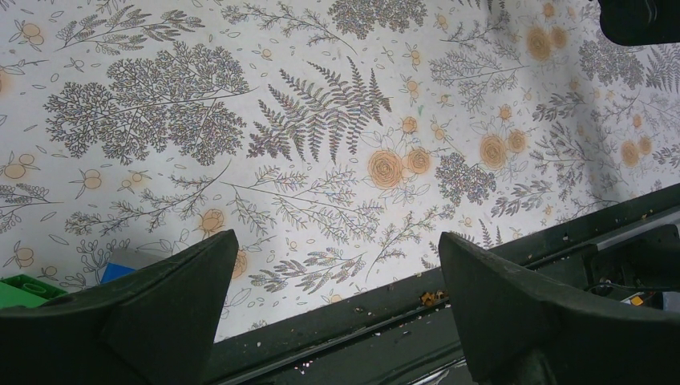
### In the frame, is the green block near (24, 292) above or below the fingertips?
In the frame, the green block near (24, 292) is below the fingertips.

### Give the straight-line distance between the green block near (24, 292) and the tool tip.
Looks like 21.9 cm.

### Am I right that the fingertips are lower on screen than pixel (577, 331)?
No.

